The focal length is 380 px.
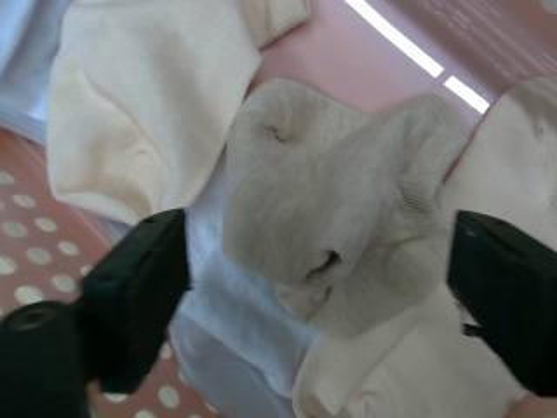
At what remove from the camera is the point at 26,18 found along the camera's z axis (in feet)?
0.496

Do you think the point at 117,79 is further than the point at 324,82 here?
No

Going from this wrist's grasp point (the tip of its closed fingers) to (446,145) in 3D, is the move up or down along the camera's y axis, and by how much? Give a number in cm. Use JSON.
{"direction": "up", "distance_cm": 2.9}

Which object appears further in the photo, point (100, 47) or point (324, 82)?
point (324, 82)

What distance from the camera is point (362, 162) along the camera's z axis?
0.113 metres

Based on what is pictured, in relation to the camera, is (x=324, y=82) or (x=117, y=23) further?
(x=324, y=82)

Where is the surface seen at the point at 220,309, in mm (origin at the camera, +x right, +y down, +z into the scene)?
(-22, 37, 141)

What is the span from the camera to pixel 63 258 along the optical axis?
16.0 centimetres

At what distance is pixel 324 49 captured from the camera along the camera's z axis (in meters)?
0.162

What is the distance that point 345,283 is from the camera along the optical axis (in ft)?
0.485

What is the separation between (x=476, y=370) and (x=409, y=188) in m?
0.084

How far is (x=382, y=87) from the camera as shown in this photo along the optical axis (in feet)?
0.520

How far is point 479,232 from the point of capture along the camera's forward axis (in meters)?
0.083

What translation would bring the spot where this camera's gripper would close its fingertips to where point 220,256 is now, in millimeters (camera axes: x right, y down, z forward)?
(-33, 12, 32)

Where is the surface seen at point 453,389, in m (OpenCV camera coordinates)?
(0.073, 0.075, 0.155)

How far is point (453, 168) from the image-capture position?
152 mm

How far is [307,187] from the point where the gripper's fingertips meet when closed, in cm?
2.3

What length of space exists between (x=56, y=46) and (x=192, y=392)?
15.8cm

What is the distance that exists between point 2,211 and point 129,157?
0.186ft

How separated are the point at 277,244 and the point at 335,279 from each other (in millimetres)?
21

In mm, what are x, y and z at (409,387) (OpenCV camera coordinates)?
(55, 75, 158)

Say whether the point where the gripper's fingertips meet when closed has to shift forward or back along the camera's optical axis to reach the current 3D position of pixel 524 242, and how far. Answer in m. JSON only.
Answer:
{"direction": "back", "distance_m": 0.037}

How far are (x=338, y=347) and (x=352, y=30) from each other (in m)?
0.134

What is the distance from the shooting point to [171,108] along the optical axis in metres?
0.138

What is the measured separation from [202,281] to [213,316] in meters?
0.013
